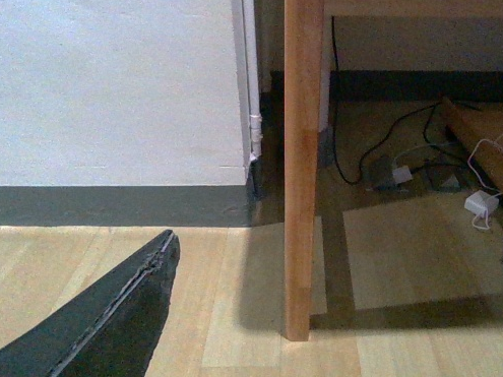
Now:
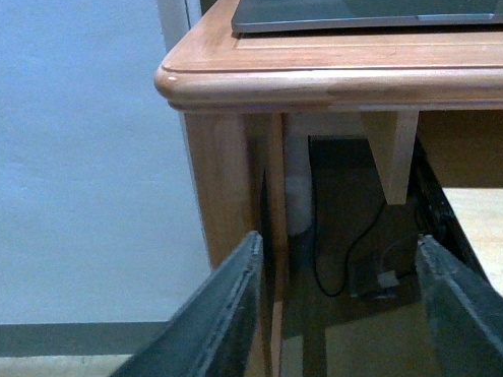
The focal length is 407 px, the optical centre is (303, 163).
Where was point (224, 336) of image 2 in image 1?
on the gripper
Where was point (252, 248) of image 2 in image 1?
on the gripper
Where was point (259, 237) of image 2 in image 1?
on the gripper
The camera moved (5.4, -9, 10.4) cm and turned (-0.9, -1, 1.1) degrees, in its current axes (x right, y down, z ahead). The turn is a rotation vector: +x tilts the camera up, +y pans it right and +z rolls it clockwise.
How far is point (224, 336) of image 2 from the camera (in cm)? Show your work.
Match in image 1: it moves with the camera, so can't triangulate
Depth by eye ≈ 6.7 cm
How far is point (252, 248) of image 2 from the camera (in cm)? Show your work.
Match in image 1: it moves with the camera, so can't triangulate
Depth by eye ≈ 9.2 cm
